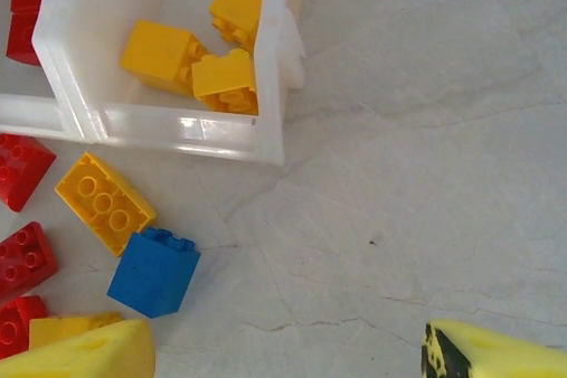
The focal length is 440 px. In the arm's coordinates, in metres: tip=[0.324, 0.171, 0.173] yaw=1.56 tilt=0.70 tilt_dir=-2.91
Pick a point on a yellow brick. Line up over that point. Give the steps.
Yellow brick: pixel (159, 55)
Going straight down, the gripper lands at: (342, 301)
Error right in the picture ≈ -0.099 m
Error up in the picture ≈ 0.142 m
Picture right, in the arm's axes = (cos(yaw), sin(yaw)) = (cos(1.56), sin(1.56)) = (0.011, 1.000)
Picture up, in the arm's axes = (-sin(yaw), cos(yaw)) = (-1.000, 0.011)
Move = error right · picture right + error up · picture up = -0.099 · (0.011, 1.000) + 0.142 · (-1.000, 0.011) = (-0.143, -0.097) m
New position = tip + move = (0.324, 0.171) + (-0.143, -0.097) = (0.181, 0.074) m
Length of the move = √((-0.143)² + (-0.097)²) = 0.173 m
Lined up to begin with (within 0.02 m)? 0.173 ≥ 0.02, so no
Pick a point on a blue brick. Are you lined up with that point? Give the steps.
Blue brick: pixel (157, 265)
Going straight down, the gripper lands at: (342, 301)
Error right in the picture ≈ -0.098 m
Error up in the picture ≈ 0.020 m
Picture right, in the arm's axes = (cos(yaw), sin(yaw)) = (cos(1.56), sin(1.56)) = (0.011, 1.000)
Picture up, in the arm's axes = (-sin(yaw), cos(yaw)) = (-1.000, 0.011)
Move = error right · picture right + error up · picture up = -0.098 · (0.011, 1.000) + 0.020 · (-1.000, 0.011) = (-0.021, -0.098) m
New position = tip + move = (0.324, 0.171) + (-0.021, -0.098) = (0.303, 0.073) m
Length of the move = √((-0.021)² + (-0.098)²) = 0.100 m
Lined up (within 0.02 m)? 0.100 ≥ 0.02, so no
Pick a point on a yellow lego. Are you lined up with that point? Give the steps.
Yellow lego: pixel (102, 198)
Going straight down, the gripper lands at: (342, 301)
Error right in the picture ≈ -0.143 m
Error up in the picture ≈ 0.061 m
Picture right, in the arm's axes = (cos(yaw), sin(yaw)) = (cos(1.56), sin(1.56)) = (0.011, 1.000)
Picture up, in the arm's axes = (-sin(yaw), cos(yaw)) = (-1.000, 0.011)
Move = error right · picture right + error up · picture up = -0.143 · (0.011, 1.000) + 0.061 · (-1.000, 0.011) = (-0.063, -0.142) m
New position = tip + move = (0.324, 0.171) + (-0.063, -0.142) = (0.261, 0.029) m
Length of the move = √((-0.063)² + (-0.142)²) = 0.155 m
Lined up (within 0.02 m)? 0.155 ≥ 0.02, so no
